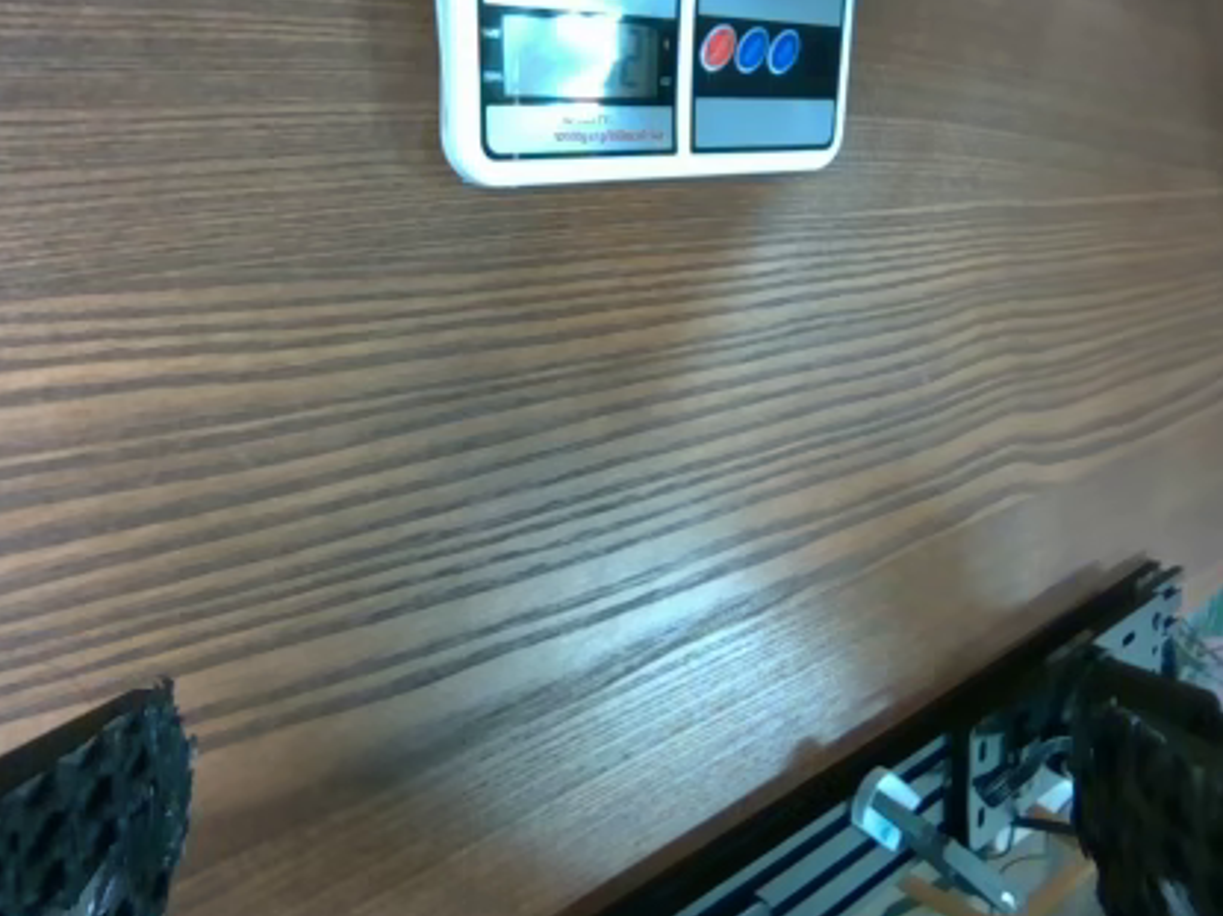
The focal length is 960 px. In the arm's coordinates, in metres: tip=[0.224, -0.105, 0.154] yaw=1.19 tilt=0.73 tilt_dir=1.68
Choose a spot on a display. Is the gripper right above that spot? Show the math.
Display: pixel (582, 57)
Going straight down, the gripper lands at: (209, 467)
Error right in the image ≈ 0.095 m
Error up in the image ≈ 0.106 m
Image right, in the arm's axes = (cos(yaw), sin(yaw)) = (cos(1.19), sin(1.19)) = (0.372, 0.928)
Image up, in the arm's axes = (-sin(yaw), cos(yaw)) = (-0.928, 0.372)
Move = error right × image right + error up × image up = 0.095 × (0.372, 0.928) + 0.106 × (-0.928, 0.372) = (-0.063, 0.128) m
Target = tip + move = (0.224, -0.105) + (-0.063, 0.128) = (0.161, 0.023) m
Distance to move = √((-0.063)² + 0.128²) = 0.143 m
Lined up (within 0.02 m)? 0.143 ≥ 0.02, so no
